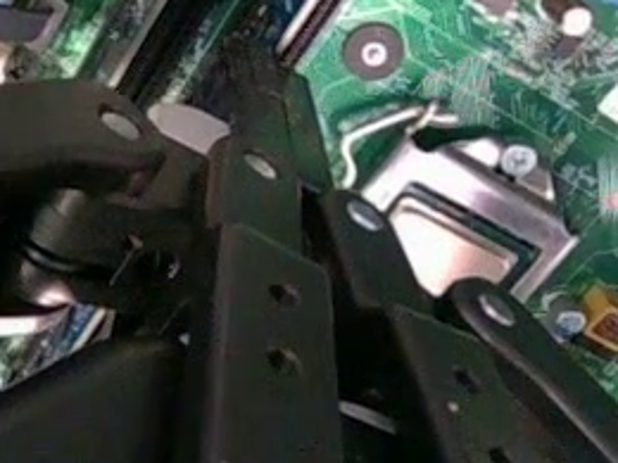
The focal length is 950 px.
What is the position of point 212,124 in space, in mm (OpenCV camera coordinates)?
(-15, -16, 144)

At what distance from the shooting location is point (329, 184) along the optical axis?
14.1 cm

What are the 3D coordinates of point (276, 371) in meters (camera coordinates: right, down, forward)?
(-0.003, 0.012, 0.086)

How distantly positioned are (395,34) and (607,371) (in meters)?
0.103

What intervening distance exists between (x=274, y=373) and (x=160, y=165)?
1.78 inches

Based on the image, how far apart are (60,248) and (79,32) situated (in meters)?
0.081

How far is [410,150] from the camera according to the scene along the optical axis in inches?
7.62

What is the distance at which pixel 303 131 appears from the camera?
0.491 feet

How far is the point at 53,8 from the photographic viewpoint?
0.153 m

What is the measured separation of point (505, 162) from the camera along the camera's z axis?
198 mm

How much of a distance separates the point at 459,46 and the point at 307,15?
0.034 meters

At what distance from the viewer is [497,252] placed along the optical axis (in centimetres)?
20.8

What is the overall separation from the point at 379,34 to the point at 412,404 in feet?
0.339

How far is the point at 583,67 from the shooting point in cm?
19.3

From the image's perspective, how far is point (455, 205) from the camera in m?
0.201

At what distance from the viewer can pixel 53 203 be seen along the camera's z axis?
0.351 feet

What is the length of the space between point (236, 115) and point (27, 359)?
97 millimetres

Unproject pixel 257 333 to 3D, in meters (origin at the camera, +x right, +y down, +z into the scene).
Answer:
(-0.005, 0.009, 0.089)
